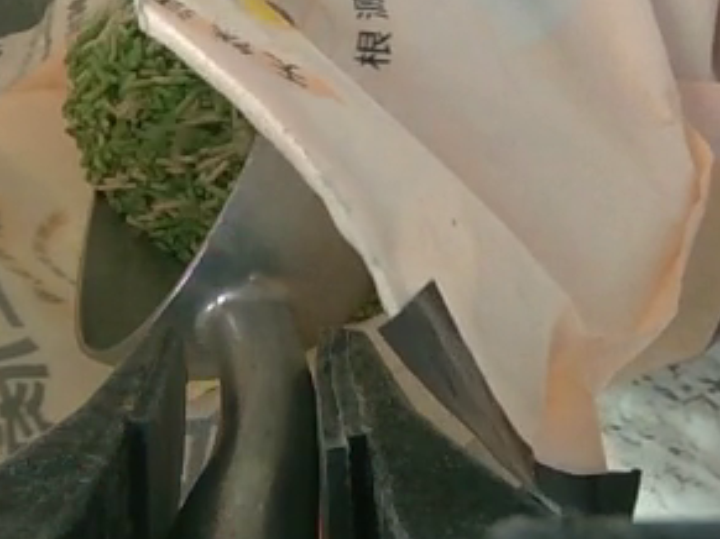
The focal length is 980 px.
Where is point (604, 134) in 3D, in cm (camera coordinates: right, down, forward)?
(4.1, -2.3, 16.8)

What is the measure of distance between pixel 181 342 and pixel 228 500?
0.109 ft

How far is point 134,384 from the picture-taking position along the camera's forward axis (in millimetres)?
114

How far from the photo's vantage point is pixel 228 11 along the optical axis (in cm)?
12.9

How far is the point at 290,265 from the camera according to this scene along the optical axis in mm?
161

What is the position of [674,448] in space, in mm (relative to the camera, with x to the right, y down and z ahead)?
(80, 45, 256)

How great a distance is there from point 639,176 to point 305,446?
80 millimetres

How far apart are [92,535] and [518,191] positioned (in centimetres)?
9.8

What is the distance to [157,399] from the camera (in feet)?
0.36

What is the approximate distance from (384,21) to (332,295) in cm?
4.6

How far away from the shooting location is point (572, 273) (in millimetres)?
160

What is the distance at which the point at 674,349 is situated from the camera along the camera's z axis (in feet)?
0.67

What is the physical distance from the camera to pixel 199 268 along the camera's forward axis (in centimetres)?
15.7

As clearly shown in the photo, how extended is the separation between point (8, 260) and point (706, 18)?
0.13m

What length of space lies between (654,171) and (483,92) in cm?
3.5

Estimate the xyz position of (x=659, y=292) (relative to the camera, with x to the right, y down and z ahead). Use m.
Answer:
(0.052, 0.004, 0.174)

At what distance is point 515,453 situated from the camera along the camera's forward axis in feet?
0.46

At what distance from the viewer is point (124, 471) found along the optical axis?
0.09m
